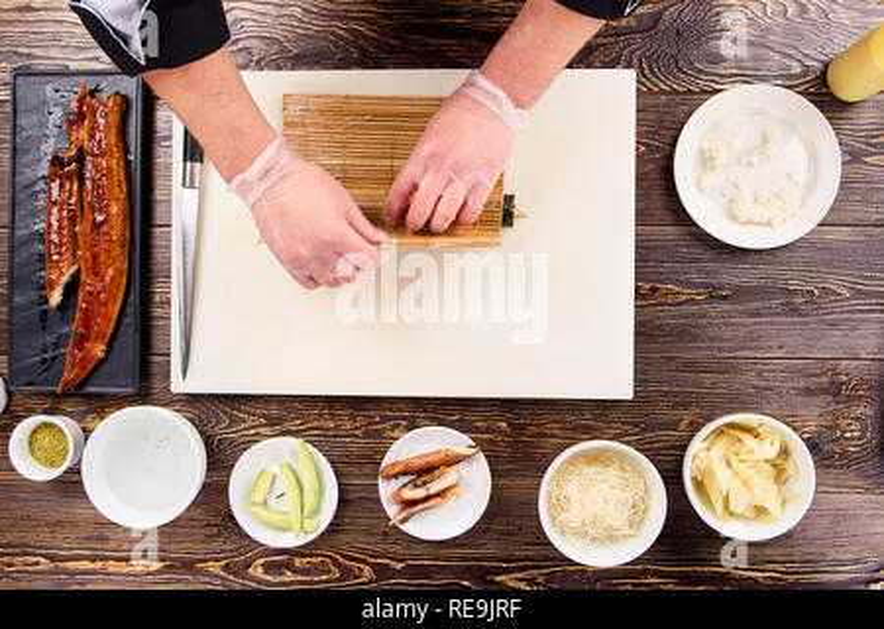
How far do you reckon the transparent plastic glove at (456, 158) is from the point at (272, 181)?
19.0 centimetres.
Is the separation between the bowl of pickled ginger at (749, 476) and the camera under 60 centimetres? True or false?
False.
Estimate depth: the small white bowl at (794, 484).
106.5 centimetres.
